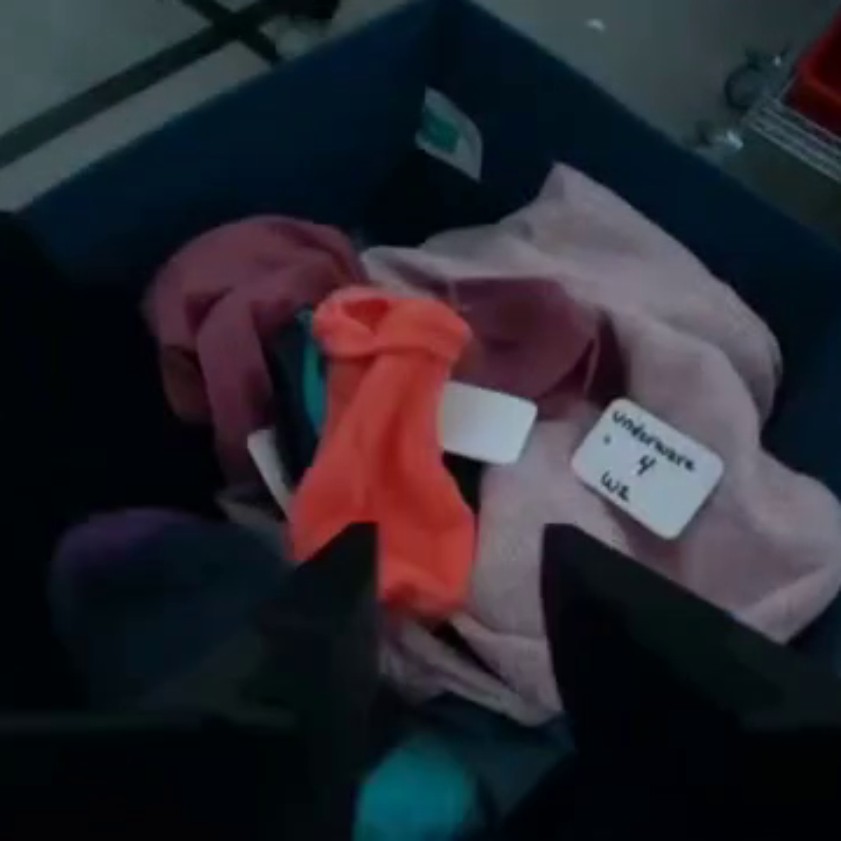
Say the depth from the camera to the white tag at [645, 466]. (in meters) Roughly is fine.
0.27 meters.

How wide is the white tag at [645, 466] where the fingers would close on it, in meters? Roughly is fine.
0.04 meters.

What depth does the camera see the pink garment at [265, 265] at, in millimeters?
285 millimeters.

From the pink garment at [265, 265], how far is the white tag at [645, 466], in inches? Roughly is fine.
6 inches.

